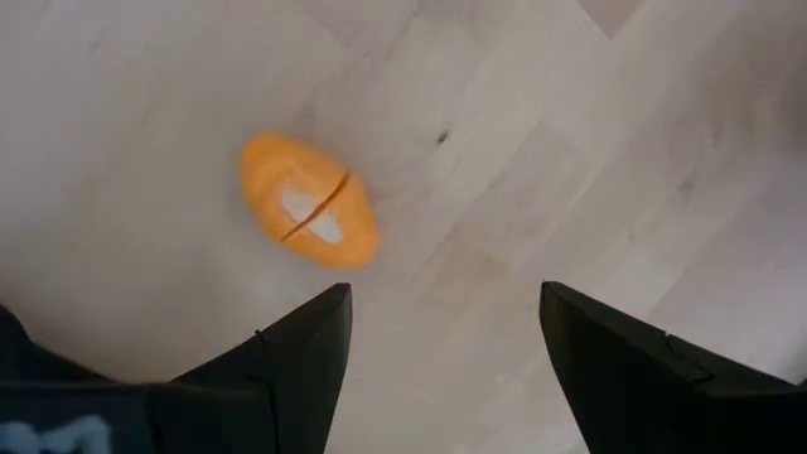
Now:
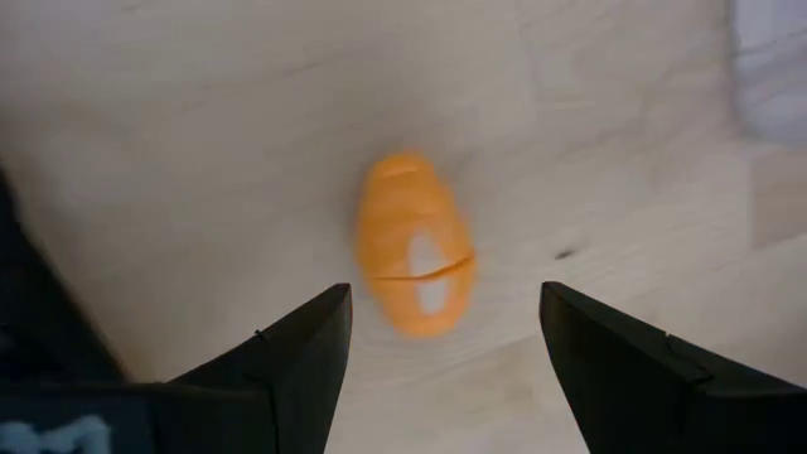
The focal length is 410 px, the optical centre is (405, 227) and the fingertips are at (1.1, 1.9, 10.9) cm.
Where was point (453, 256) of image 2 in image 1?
[326, 189]
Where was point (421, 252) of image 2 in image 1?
[298, 202]
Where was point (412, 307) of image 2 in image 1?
[322, 244]
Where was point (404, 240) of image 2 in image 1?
[281, 198]
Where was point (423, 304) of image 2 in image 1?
[327, 239]
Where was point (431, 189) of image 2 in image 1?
[283, 149]
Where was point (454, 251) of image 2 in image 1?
[321, 187]
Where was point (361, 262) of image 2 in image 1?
[267, 232]
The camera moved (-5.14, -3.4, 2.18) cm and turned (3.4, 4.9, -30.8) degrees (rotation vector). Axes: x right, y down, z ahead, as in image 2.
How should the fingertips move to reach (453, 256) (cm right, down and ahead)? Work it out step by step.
Match in image 1: (326, 189)
Lens distortion: small
Without the rotation = (326, 189) rotated by (-3.4, -4.9, 30.8) degrees = (316, 167)
Shift in x = 316 − 453 = -137 px
Pixels from centre = 316 − 405 = -89 px
Depth = (focal length × move right − pixels from centre × move ahead) / shift = (410 × (-5.14) − (-89) × 2.18) / (-137) = (-2107.4 − (-194.02)) / (-137) = -1913.38 / (-137) = 14.0 cm
Right of the camera = (x − centre x) × depth / focal length = (453 − 405) × 14.0 / 410 = 1.6 cm
Down from the camera = (y − centre y) × depth / focal length = (256 − 227) × 14.0 / 410 = 1.0 cm
From the fingertips = (right, down, depth) − fingertips = (1.6, 1.0, 14.0) − (1.1, 1.9, 10.9) = (0.5, -0.9, 3.1) cm
If I closed now, would that point be between the fingertips? no
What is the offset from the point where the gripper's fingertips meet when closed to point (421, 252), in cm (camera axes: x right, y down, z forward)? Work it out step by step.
Match in image 1: (298, 202)
Lens distortion: small
Without the rotation = (298, 202) rotated by (-3.4, -4.9, 30.8) degrees = (284, 163)
Shift in x = 284 − 421 = -137 px
Pixels from centre = 284 − 405 = -121 px
Depth = (focal length × move right − pixels from centre × move ahead) / shift = (410 × (-5.14) − (-121) × 2.18) / (-137) = (-2107.4 − (-263.78)) / (-137) = -1843.62 / (-137) = 13.5 cm
Right of the camera = (x − centre x) × depth / focal length = (421 − 405) × 13.5 / 410 = 0.5 cm
Down from the camera = (y − centre y) × depth / focal length = (252 − 227) × 13.5 / 410 = 0.8 cm
From the fingertips = (right, down, depth) − fingertips = (0.5, 0.8, 13.5) − (1.1, 1.9, 10.9) = (-0.6, -1.1, 2.6) cm
If I closed now, would that point be between the fingertips? no
